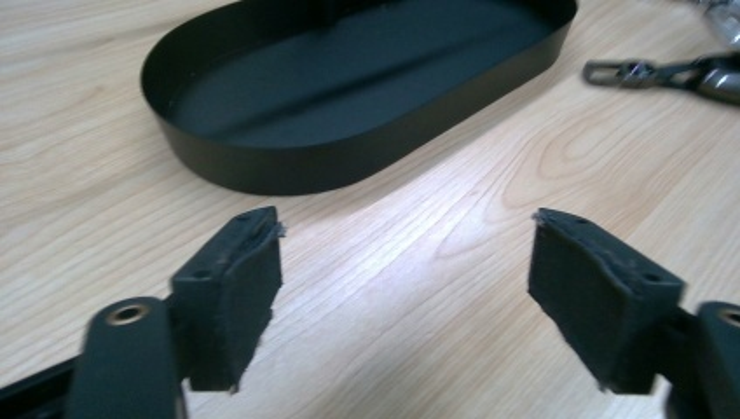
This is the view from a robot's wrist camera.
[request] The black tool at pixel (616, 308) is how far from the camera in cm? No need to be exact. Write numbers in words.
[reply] Eight centimetres.
